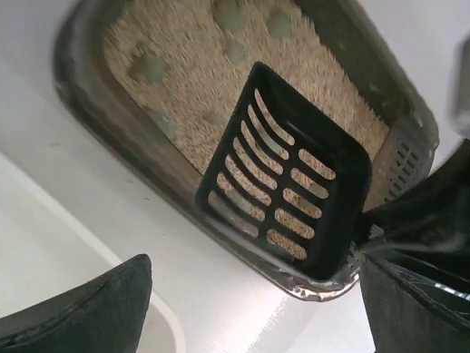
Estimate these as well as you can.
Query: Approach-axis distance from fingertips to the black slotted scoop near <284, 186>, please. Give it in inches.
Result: 3.3 inches from the fingertips.
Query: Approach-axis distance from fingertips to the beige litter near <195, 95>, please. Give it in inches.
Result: 9.1 inches from the fingertips.
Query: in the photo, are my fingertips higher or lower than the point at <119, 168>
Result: The fingertips are lower in the photo.
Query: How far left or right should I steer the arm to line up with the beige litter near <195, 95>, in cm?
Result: 5.9 centimetres to the left or so.
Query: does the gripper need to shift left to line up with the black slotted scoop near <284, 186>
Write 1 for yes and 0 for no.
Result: 0
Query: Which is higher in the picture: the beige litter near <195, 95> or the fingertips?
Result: In the picture, the beige litter near <195, 95> appears higher than the fingertips.
